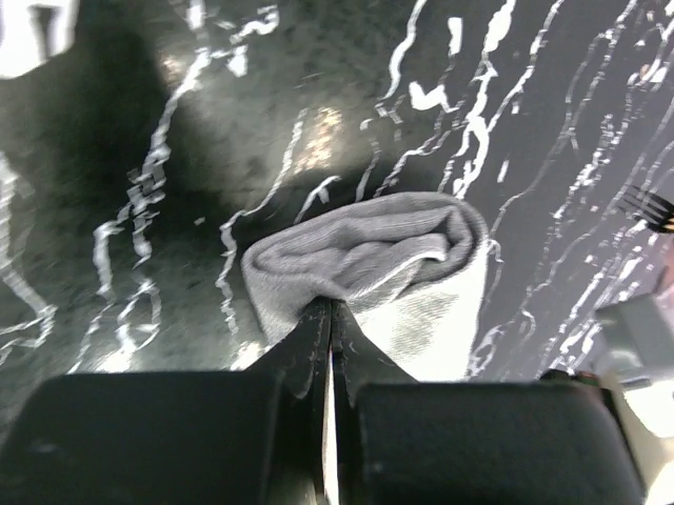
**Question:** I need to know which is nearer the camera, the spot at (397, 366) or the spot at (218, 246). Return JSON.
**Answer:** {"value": "spot at (397, 366)"}

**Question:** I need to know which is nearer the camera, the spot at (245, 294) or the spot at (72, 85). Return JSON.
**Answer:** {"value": "spot at (72, 85)"}

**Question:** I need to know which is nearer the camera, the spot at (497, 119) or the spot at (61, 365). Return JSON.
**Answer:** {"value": "spot at (61, 365)"}

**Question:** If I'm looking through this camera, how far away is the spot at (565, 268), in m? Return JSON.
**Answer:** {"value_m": 0.267}

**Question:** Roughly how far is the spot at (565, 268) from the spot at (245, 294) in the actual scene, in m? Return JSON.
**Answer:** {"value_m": 0.219}

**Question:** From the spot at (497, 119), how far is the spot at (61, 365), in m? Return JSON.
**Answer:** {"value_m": 0.175}

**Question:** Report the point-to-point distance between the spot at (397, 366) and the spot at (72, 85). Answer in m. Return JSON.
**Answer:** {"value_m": 0.094}

